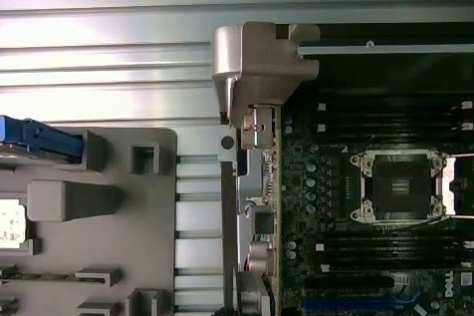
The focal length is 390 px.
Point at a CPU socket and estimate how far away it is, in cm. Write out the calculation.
Pixel: (400, 184)
Edges: (361, 187), (441, 186)
Size in the image = √((441 − 361)² + (187 − 186)²) = 80 px
True size ≈ 7.8 cm
Depth = focal length × true size ÷ size in the image = 390 × 7.8 ÷ 80 = 38.0 cm
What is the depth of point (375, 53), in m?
0.247
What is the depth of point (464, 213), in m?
0.395
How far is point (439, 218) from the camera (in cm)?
38.9
